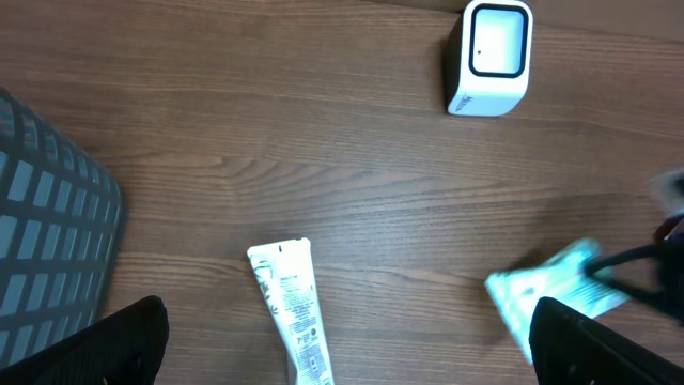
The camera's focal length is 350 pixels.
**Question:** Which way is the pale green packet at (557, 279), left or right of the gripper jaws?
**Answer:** The answer is right.

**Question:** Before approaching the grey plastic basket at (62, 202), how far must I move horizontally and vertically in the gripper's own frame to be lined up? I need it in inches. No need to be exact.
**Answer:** It's 9 in to the left and 2 in down in the gripper's frame.

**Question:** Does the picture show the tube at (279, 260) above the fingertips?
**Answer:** Yep.

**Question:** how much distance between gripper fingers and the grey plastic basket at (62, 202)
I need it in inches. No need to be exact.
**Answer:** Looks like 11 in.

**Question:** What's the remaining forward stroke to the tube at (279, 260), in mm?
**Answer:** 242 mm more.

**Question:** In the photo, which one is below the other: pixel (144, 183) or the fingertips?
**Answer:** In the photo, the fingertips are below pixel (144, 183).

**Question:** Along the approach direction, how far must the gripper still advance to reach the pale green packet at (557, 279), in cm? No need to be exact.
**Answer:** Around 21 cm to go.

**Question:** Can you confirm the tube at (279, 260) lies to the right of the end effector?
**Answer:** Nope.

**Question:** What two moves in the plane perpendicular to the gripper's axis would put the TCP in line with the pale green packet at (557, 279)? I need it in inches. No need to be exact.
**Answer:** Aligning the claw with the pale green packet at (557, 279) in the gripper frame takes 9 in to the right and 7 in down.

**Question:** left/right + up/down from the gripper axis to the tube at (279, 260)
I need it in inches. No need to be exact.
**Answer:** The alignment correction needed for the tube at (279, 260) in the gripper's frame is 3 in to the left and 6 in down.

